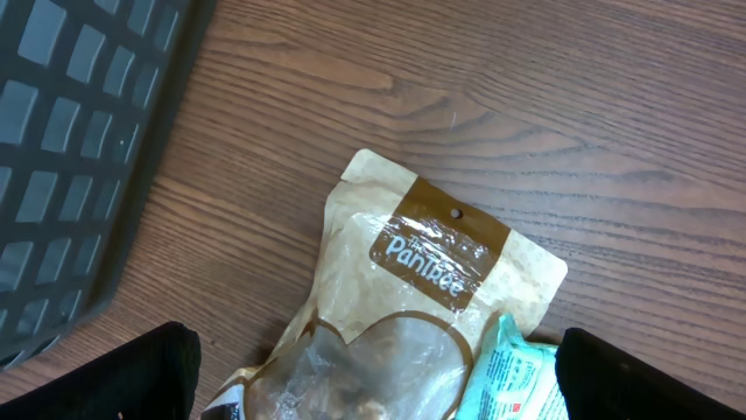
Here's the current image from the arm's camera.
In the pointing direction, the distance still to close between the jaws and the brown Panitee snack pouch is 123 millimetres.
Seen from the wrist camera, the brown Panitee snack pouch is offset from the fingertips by 34 millimetres right.
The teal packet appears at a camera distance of 212 millimetres.
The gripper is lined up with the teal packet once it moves 78 millimetres right and 114 millimetres down.
